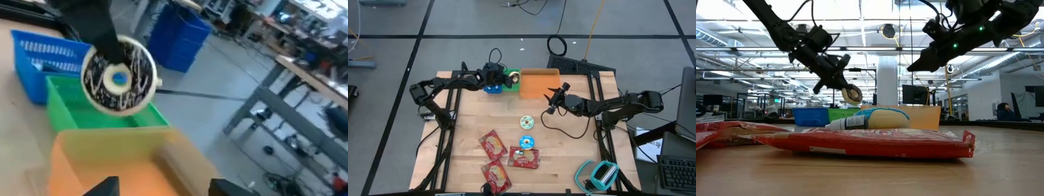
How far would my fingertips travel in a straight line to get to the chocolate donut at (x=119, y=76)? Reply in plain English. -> About 23.1 cm straight-line.
